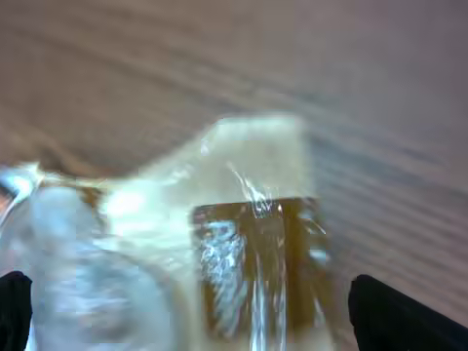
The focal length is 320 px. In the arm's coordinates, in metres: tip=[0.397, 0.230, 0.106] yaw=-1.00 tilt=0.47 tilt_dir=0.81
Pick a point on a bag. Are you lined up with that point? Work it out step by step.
Bag: at (182, 245)
Where the gripper would land: (219, 232)
Error right in the image ≈ -0.023 m
Error up in the image ≈ -0.009 m
Image right, in the arm's axes = (cos(yaw), sin(yaw)) = (cos(-1.00), sin(-1.00)) = (0.540, -0.841)
Image up, in the arm's axes = (-sin(yaw), cos(yaw)) = (0.841, 0.540)
Move = error right × image right + error up × image up = -0.023 × (0.540, -0.841) + (-0.009) × (0.841, 0.540) = (-0.020, 0.014) m
Target = tip + move = (0.397, 0.230) + (-0.020, 0.014) = (0.377, 0.244) m
Distance to move = √((-0.020)² + 0.014²) = 0.024 m
Lined up (within 0.02 m)? 0.024 ≥ 0.02, so no
